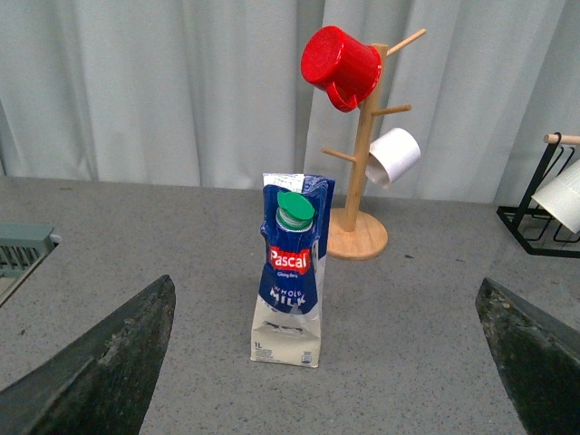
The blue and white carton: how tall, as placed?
It's 20.3 centimeters tall.
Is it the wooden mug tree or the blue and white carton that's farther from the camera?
The wooden mug tree is the farther one.
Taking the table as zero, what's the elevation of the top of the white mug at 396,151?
It reaches 17.0 centimeters.
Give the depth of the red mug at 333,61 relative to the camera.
About 38.6 centimeters from the camera.
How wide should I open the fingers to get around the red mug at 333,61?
roughly 9.1 centimeters
